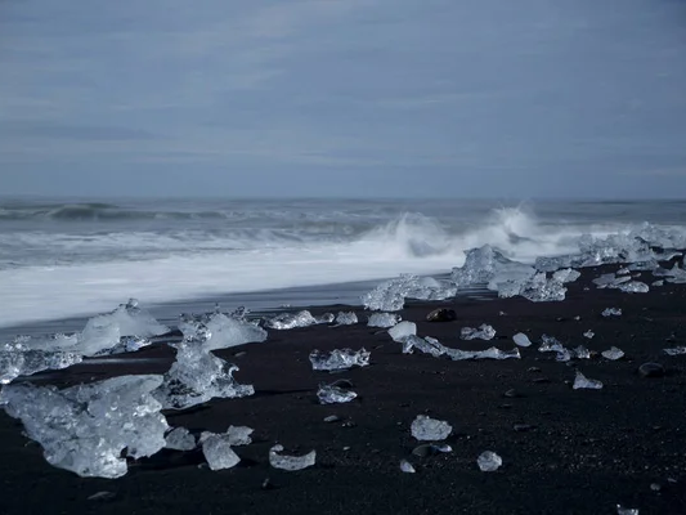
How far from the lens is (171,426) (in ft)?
9.72

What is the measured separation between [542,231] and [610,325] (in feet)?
47.1

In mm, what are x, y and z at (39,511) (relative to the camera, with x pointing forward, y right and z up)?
(2191, -880, -736)

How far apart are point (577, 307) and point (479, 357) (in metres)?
2.38

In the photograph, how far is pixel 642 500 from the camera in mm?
2169

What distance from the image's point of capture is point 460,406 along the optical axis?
3242mm

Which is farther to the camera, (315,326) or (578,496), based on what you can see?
(315,326)

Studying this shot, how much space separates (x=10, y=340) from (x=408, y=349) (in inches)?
103

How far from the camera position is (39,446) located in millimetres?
2799

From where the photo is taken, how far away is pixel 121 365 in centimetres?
427

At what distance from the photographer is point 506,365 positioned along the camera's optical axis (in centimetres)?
403

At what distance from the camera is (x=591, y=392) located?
3419mm

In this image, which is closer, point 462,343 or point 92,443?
point 92,443

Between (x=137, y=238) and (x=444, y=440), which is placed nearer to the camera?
(x=444, y=440)

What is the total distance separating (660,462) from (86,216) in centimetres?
2172

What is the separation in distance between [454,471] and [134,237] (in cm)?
1468

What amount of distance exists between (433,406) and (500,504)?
3.55 feet

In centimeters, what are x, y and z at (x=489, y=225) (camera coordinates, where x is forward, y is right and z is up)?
(1858, 357, 77)

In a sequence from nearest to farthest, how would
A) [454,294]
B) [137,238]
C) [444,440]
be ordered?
1. [444,440]
2. [454,294]
3. [137,238]

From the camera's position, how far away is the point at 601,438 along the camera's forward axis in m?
2.73

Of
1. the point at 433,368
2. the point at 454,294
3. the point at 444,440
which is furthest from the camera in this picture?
the point at 454,294

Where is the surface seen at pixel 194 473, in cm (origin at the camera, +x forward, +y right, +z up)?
(247, -48, -70)

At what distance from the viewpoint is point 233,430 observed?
283cm
